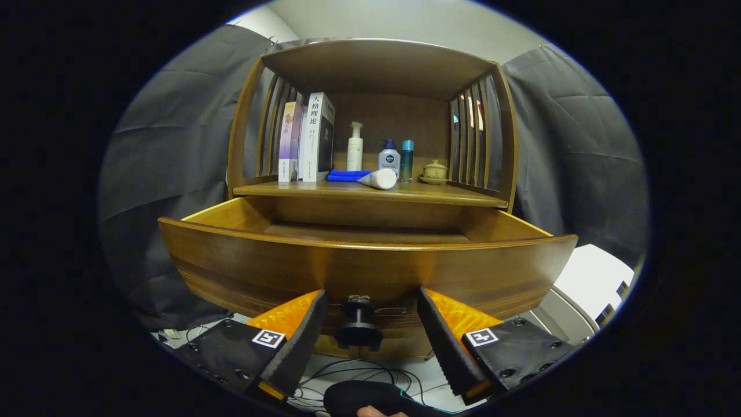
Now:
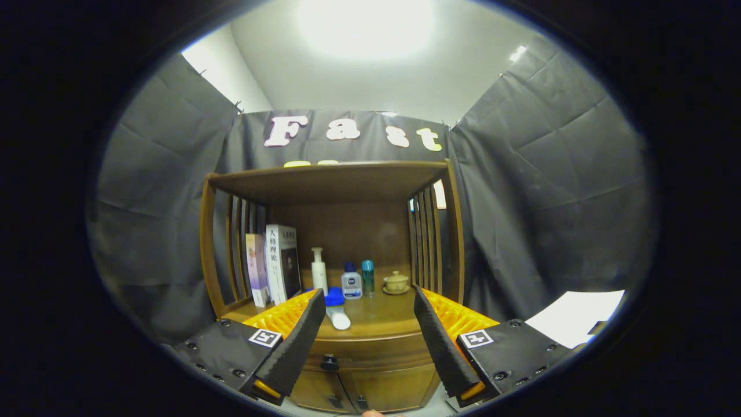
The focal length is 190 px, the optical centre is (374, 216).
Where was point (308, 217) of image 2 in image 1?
[348, 102]
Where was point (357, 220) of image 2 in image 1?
[400, 110]
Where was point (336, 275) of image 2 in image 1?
[371, 159]
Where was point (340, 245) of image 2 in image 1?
[378, 130]
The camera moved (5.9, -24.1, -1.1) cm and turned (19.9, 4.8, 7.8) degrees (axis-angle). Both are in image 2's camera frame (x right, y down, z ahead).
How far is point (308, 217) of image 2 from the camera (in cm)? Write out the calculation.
In image 1: (348, 102)
Lens distortion: too large to triangulate
Depth by eye ≈ 70.3 cm
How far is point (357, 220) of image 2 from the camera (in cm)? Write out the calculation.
In image 1: (400, 110)
Lens distortion: too large to triangulate
Depth by eye ≈ 72.9 cm
